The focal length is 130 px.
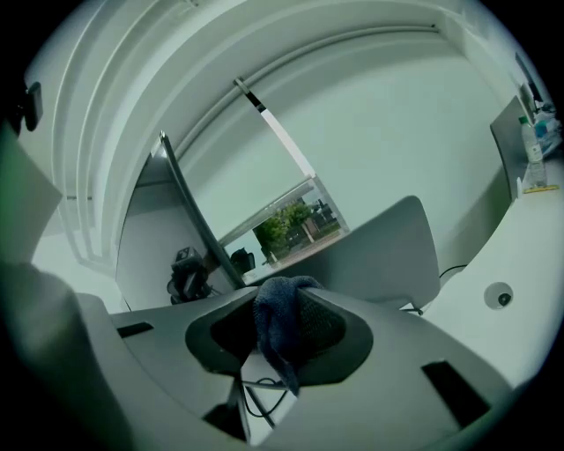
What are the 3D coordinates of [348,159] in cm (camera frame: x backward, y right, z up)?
(-42.7, 24.3, 23.2)

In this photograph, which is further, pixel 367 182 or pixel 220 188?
pixel 220 188

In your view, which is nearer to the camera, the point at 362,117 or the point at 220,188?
the point at 362,117

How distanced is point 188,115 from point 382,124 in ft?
2.921

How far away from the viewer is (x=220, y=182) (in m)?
0.582

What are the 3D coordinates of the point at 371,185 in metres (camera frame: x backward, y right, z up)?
(-0.417, 0.323, 0.138)

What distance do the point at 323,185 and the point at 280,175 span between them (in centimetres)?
16.9

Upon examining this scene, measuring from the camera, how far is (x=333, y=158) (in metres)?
0.441

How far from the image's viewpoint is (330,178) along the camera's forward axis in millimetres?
454

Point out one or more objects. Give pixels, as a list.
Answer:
- cloth (280, 328)

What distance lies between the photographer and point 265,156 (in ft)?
1.670

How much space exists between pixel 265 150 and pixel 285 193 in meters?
0.203

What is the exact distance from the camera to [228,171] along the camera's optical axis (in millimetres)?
563

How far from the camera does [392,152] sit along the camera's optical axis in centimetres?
37.7

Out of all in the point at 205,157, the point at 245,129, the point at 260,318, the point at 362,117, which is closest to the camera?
the point at 260,318

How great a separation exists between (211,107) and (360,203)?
2.755 feet

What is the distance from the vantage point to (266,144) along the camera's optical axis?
50.1 cm

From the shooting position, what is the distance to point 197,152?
1.981 ft
